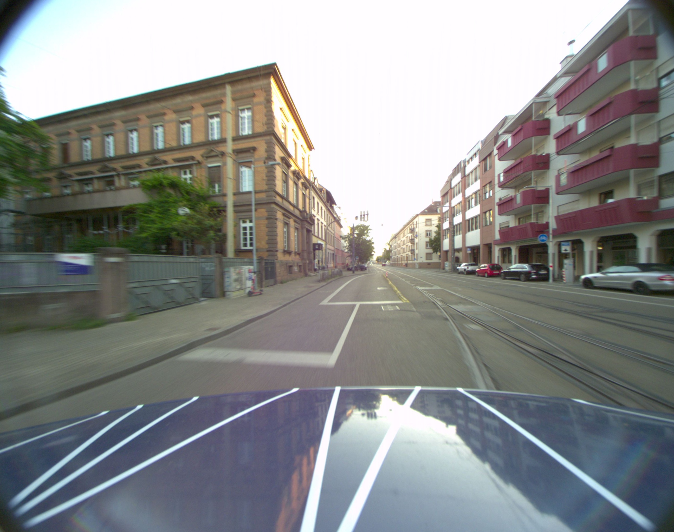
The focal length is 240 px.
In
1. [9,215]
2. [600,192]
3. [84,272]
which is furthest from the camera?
[9,215]

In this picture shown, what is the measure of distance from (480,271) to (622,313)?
66.7 feet

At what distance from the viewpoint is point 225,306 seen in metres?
9.47

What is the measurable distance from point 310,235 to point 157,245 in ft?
49.0

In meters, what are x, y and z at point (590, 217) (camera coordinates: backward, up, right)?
(-14.33, 3.09, 15.28)

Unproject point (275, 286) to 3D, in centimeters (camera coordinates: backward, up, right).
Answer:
(-1656, -127, -441)

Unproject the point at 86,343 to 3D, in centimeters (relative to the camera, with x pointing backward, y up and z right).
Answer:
(-512, -162, -545)

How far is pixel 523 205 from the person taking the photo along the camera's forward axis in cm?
2015

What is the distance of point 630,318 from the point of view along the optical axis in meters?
6.82

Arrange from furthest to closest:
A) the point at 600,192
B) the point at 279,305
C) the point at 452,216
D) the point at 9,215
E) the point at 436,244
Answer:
the point at 436,244
the point at 452,216
the point at 9,215
the point at 600,192
the point at 279,305

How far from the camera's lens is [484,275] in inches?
1037

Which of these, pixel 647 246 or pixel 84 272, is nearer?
pixel 84 272

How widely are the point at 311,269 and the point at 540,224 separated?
21213 mm

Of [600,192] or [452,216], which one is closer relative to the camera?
[600,192]

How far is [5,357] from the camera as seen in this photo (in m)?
4.35

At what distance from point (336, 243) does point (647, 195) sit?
154ft

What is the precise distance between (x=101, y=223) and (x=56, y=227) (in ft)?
20.6

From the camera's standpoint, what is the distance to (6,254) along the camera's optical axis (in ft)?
65.7

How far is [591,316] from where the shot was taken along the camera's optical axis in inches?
275

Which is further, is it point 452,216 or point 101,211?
point 452,216

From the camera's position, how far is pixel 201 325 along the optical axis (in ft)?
22.2

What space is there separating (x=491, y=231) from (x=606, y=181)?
14.4m

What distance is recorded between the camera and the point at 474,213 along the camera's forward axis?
3299cm
